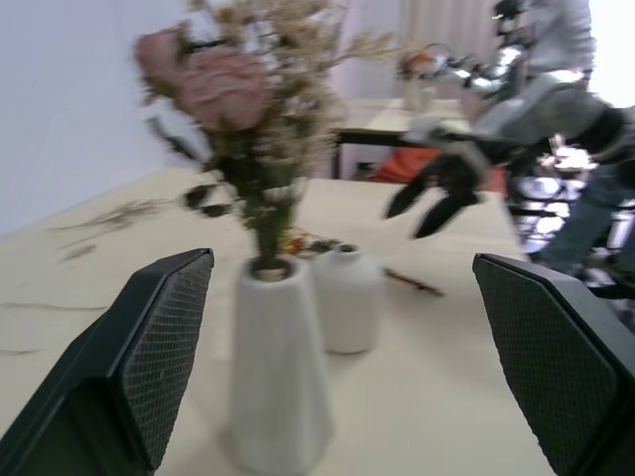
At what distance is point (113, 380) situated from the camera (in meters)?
0.057

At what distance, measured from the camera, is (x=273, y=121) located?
193 mm

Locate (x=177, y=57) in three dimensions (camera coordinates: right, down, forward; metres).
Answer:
(-0.067, -0.088, 0.186)

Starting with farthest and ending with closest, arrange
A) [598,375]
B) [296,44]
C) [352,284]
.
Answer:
[352,284]
[296,44]
[598,375]

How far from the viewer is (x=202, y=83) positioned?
0.592ft

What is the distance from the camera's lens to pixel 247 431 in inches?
9.69

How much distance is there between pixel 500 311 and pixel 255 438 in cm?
20.8

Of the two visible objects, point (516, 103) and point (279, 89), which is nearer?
point (279, 89)

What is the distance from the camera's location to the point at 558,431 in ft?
0.225

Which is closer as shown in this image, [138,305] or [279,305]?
[138,305]

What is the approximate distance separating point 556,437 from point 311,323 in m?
0.168

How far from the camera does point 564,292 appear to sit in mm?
72

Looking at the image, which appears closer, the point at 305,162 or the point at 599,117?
the point at 305,162

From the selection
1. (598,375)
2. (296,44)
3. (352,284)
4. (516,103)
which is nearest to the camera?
(598,375)

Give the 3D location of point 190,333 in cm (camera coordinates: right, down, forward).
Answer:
(-2.8, 2.1, 8.6)

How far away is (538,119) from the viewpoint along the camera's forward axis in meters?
0.431

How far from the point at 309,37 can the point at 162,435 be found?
17.4 cm

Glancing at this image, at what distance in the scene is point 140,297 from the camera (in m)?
0.071

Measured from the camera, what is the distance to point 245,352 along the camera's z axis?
23.1 cm

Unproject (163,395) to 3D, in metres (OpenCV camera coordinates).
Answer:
(-0.028, 0.029, 0.071)

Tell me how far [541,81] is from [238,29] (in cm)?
39.6

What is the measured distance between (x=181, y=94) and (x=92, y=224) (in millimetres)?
580

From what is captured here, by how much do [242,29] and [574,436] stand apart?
7.64 inches
